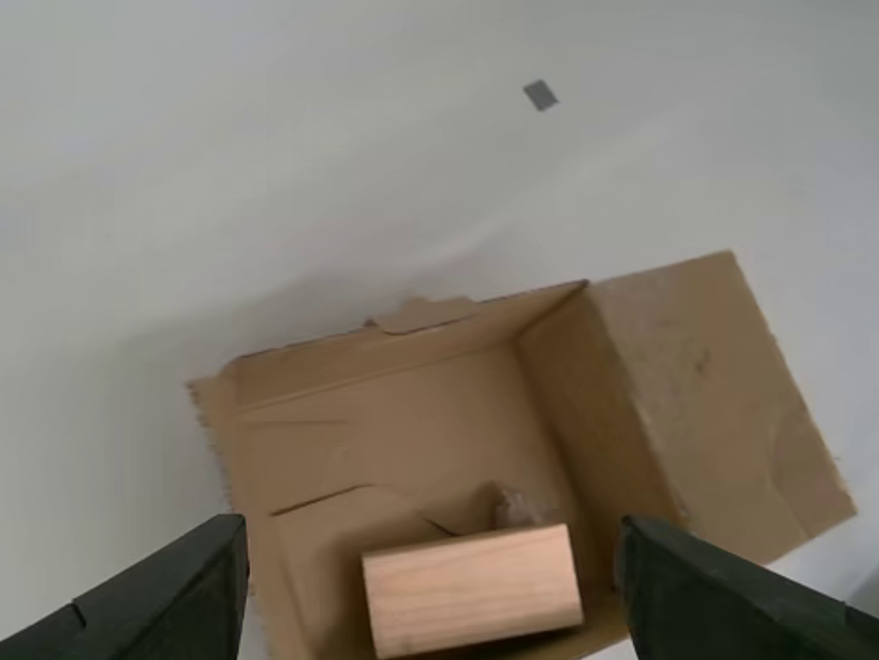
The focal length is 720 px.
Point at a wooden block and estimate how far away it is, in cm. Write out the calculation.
Pixel: (504, 584)
Edge pixels: (369, 607), (572, 571)
Apparent span = √((572 - 369)² + (607 - 571)²) = 206 px
True span ≈ 12.1 cm
Distance = focal length × true span / apparent span = 720 × 12.1 / 206 = 42.3 cm
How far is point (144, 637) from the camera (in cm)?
6.9
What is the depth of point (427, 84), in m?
0.570
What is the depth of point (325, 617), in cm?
44.0
